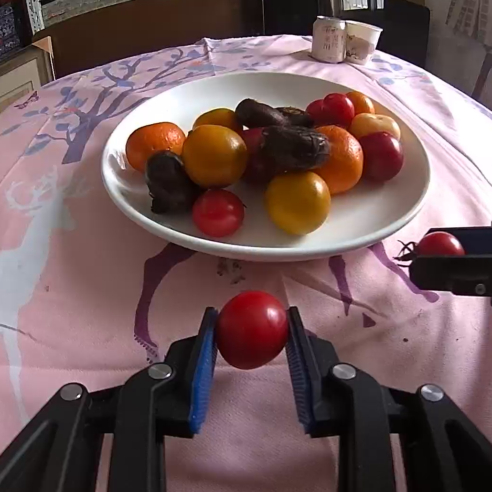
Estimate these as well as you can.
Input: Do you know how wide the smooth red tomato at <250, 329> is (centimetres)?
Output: roughly 3 centimetres
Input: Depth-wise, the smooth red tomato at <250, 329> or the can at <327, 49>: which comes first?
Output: the smooth red tomato
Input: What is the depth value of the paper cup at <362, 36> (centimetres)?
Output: roughly 42 centimetres
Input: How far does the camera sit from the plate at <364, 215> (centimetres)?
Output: roughly 19 centimetres
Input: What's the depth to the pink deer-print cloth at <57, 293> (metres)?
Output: roughly 0.15 metres
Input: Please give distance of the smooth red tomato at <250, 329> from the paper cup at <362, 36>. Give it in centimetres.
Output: roughly 57 centimetres
